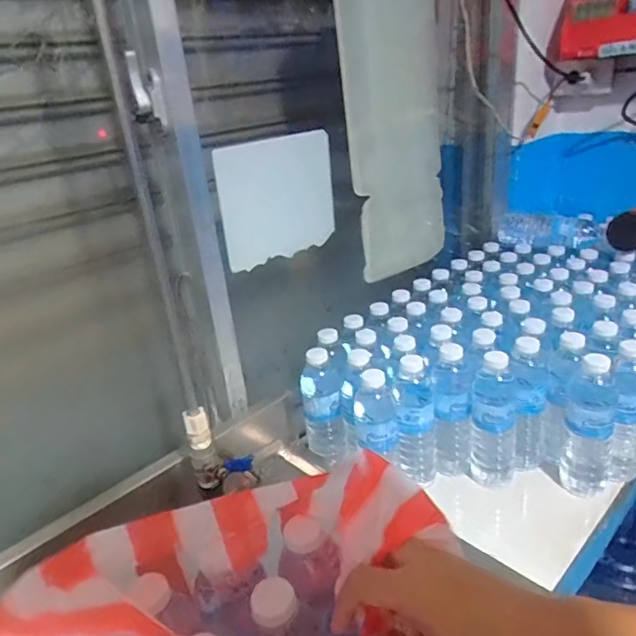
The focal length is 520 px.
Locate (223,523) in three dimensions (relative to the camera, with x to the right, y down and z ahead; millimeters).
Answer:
(-67, 144, 368)

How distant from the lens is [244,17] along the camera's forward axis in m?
1.03

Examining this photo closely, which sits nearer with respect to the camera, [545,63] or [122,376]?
[122,376]

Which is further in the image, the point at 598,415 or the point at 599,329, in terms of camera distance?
the point at 599,329

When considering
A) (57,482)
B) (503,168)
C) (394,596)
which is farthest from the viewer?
(503,168)

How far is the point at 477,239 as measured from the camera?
47.69 inches

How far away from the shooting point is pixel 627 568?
112.1cm

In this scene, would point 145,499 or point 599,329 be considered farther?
point 599,329

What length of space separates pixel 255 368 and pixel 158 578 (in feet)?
1.30

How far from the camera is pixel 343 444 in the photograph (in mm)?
784

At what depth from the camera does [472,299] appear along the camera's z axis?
2.829ft

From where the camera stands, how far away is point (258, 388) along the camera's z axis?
773 mm

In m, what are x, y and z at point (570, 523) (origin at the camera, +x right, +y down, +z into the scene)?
(0.343, 0.279, 0.709)

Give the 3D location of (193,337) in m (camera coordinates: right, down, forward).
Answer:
(-0.171, 0.027, 0.720)

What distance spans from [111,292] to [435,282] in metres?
0.56

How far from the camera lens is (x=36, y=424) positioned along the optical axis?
2.171ft

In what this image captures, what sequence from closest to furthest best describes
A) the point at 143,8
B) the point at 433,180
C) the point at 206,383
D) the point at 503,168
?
1. the point at 143,8
2. the point at 206,383
3. the point at 433,180
4. the point at 503,168

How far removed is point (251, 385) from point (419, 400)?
247mm

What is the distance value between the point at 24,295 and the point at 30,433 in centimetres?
20.1

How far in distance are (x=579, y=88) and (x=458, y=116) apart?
25.0cm

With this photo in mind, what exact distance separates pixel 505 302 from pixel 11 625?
2.523 feet

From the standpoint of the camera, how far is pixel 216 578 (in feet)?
1.17

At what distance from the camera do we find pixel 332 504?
16.55 inches
